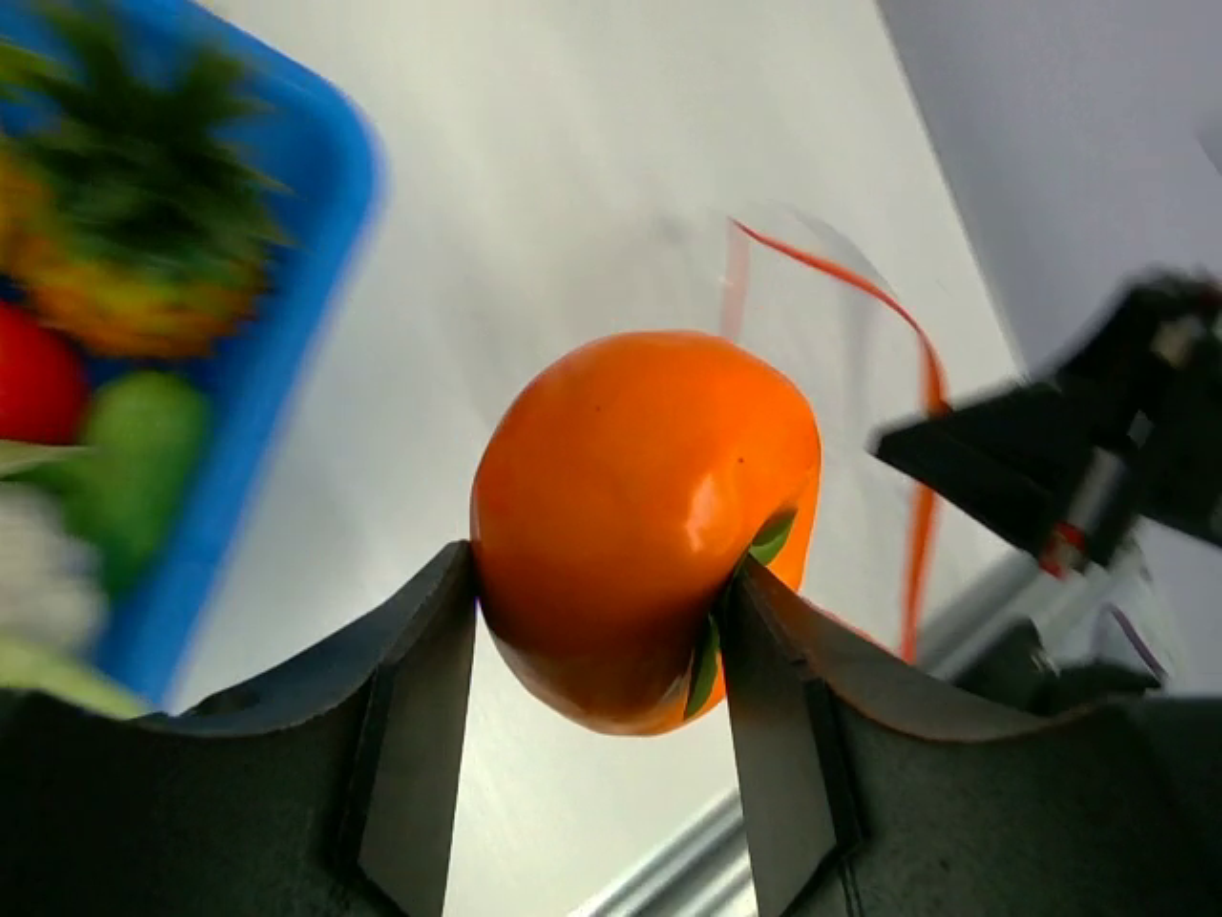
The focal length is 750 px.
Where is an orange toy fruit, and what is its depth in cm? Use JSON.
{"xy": [646, 457], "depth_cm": 11.6}
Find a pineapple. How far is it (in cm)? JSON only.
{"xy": [146, 230], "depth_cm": 28.0}
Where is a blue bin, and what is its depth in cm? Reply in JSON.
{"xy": [316, 144], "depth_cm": 31.5}
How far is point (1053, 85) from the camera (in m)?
0.679
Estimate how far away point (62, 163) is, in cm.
26.4
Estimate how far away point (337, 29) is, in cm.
43.9
